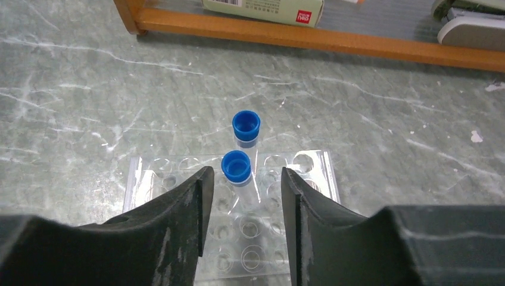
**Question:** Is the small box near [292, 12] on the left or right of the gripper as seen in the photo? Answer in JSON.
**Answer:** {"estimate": "right"}

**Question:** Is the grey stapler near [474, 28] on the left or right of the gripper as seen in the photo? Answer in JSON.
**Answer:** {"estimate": "right"}

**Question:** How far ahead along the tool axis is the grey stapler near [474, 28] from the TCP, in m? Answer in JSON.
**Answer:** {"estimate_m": 0.153}

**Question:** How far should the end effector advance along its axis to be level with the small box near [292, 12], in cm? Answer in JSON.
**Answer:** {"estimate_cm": 16.3}

